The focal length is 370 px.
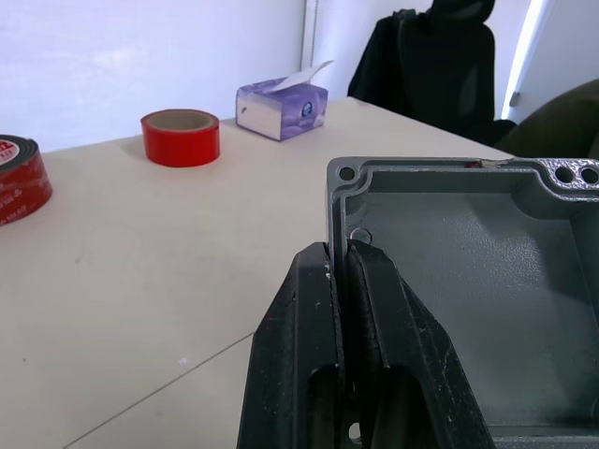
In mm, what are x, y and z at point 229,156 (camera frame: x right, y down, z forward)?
(-95, -93, 505)

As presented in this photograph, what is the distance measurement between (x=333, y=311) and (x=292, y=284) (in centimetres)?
1.3

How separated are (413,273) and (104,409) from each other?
19.4 cm

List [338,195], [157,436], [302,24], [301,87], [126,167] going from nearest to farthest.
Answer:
[338,195]
[157,436]
[126,167]
[301,87]
[302,24]

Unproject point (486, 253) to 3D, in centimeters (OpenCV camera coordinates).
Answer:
(5.4, 0.8, 10.6)

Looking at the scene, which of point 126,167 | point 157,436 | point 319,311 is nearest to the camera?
point 319,311

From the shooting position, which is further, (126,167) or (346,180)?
(126,167)

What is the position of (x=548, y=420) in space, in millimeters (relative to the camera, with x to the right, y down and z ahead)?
(61, 48, 89)

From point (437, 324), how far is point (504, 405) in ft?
0.151

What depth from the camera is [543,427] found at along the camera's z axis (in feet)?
0.282

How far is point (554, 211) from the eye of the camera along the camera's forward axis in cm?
10.6

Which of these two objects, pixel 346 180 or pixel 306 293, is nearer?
pixel 306 293

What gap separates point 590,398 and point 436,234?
5.5 cm

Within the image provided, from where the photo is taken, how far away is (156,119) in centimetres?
47.4

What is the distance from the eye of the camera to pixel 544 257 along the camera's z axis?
4.16 inches

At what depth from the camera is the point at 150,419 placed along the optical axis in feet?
0.656

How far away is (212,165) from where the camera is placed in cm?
47.9

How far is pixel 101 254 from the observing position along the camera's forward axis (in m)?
0.316

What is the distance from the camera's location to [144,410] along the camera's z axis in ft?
0.670

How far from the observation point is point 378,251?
0.082 meters

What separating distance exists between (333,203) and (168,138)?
40.0cm

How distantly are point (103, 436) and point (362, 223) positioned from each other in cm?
18.6
